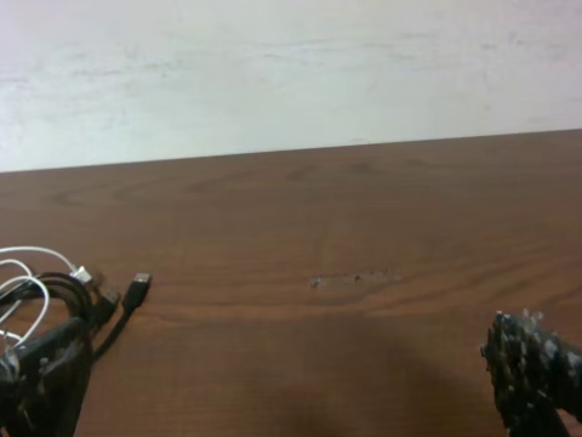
Tell me the distance from the viewpoint to the spot at [543, 26]. Give it in mm.
Answer:
519 mm
Next: the spot at [343, 165] or the spot at [389, 243], which is closer to the camera?
Answer:
the spot at [389, 243]
Of the two, the spot at [263, 341] and the spot at [18, 159], which is closest to the camera?
Answer:
the spot at [263, 341]
Assess if the spot at [338, 291] is at a larger distance from the camera than the spot at [36, 347]. Write 1 for yes and 0 for no.
Answer:
1
